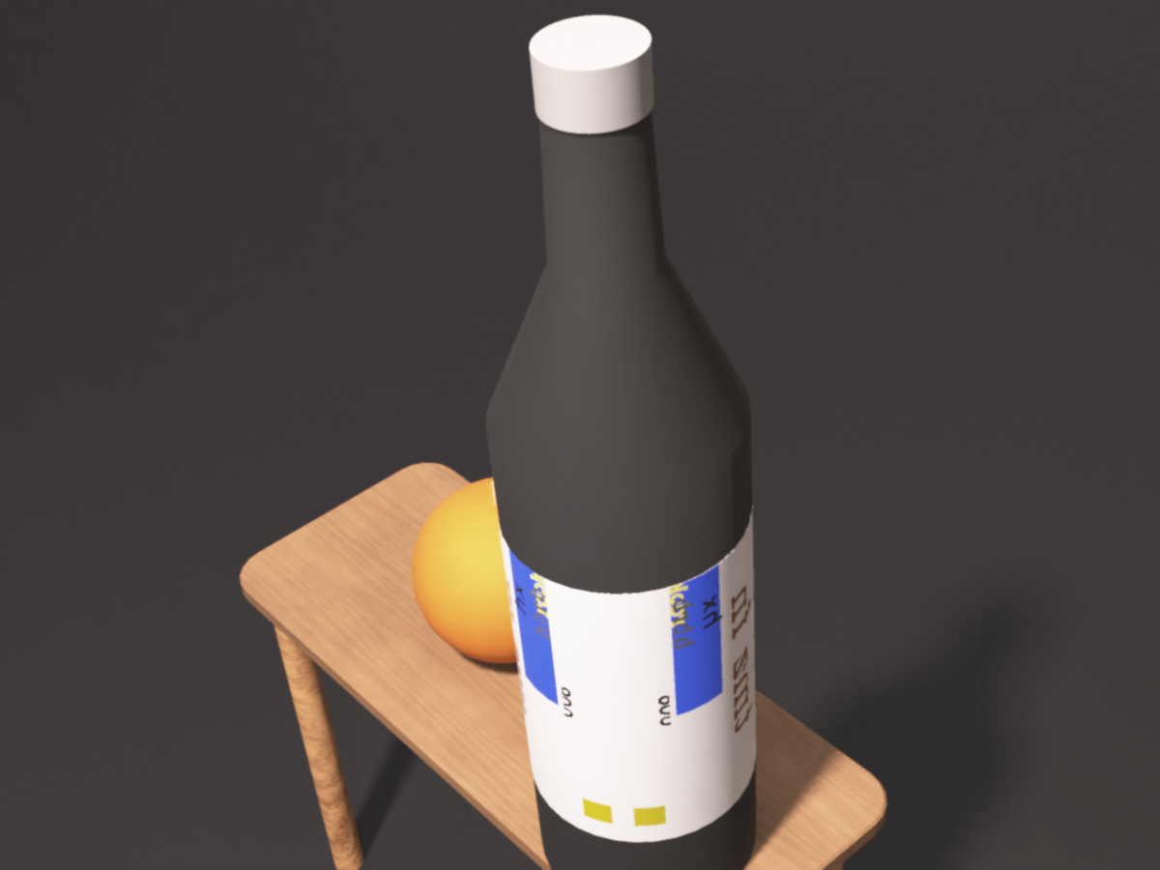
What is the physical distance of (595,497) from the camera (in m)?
0.470

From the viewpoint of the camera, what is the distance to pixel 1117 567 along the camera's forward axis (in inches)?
37.61

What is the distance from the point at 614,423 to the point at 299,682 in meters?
0.333

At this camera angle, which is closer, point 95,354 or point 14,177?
point 95,354

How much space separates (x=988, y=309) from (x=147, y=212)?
2.085 ft

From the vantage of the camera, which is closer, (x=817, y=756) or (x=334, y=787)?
(x=817, y=756)

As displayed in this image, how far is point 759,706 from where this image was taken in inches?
25.79

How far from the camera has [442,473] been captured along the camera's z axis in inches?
30.58

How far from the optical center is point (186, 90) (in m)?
1.492

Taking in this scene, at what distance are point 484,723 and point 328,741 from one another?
14.3cm

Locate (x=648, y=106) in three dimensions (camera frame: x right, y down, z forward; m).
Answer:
(0.017, -0.081, 0.431)

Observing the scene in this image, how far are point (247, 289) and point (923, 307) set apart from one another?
473 millimetres

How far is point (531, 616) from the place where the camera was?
1.694 feet

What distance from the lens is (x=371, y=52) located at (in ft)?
4.997

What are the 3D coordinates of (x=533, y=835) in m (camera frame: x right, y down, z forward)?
(-0.017, 0.142, 0.615)

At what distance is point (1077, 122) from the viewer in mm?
1339

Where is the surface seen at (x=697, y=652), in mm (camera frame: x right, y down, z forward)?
(35, 64, 513)

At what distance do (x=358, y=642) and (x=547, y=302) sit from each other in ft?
0.896

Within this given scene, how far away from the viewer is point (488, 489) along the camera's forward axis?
2.173ft

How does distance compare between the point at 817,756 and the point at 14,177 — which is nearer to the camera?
the point at 817,756

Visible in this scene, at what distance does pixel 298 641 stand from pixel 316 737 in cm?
8.4

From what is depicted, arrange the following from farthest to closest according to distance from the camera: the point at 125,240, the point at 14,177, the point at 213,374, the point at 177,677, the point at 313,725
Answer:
the point at 14,177 → the point at 125,240 → the point at 213,374 → the point at 177,677 → the point at 313,725

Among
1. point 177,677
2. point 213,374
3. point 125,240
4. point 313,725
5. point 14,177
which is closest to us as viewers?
point 313,725
